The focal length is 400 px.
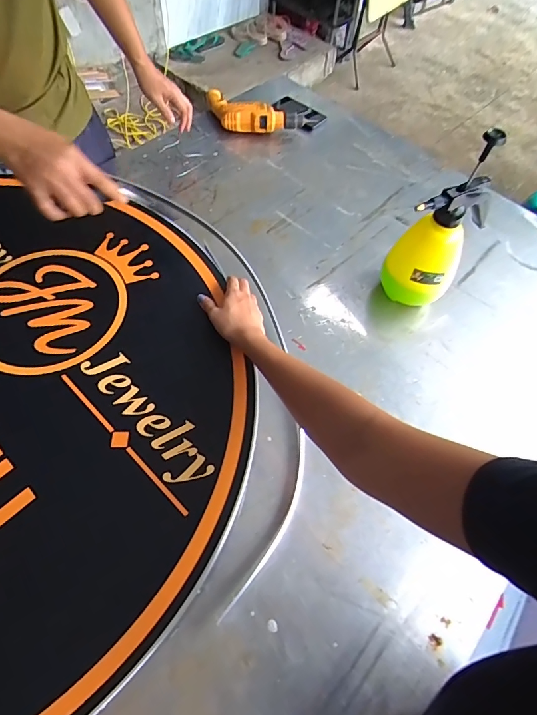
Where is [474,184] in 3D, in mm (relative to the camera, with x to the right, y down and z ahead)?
(358, -302, 690)

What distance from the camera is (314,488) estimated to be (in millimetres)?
653

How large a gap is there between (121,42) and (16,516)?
1.025 m

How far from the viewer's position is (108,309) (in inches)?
24.60

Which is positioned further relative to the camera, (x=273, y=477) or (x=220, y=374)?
(x=273, y=477)

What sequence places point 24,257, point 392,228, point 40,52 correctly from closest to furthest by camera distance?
1. point 24,257
2. point 40,52
3. point 392,228

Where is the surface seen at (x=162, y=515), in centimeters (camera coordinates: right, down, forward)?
(-12.9, 19.2, 48.2)

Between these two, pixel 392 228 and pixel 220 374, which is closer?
pixel 220 374

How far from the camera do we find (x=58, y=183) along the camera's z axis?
1.749ft

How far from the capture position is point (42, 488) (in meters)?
0.485

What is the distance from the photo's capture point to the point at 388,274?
2.815 ft

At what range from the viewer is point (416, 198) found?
1.109 metres

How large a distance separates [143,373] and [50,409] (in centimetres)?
12.8

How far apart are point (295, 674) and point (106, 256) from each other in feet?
2.280

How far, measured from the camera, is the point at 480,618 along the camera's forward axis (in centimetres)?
58.3

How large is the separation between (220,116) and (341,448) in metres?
1.122

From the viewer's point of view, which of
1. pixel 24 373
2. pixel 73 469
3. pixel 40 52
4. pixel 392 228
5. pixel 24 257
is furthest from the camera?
pixel 392 228

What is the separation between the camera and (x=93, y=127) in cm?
100.2

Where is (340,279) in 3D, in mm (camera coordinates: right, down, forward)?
(167, -180, 917)

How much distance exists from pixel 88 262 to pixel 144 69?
57.3 cm

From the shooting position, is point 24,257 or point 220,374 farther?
point 24,257

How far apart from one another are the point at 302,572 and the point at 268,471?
160 mm

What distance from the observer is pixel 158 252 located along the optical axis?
2.277 feet
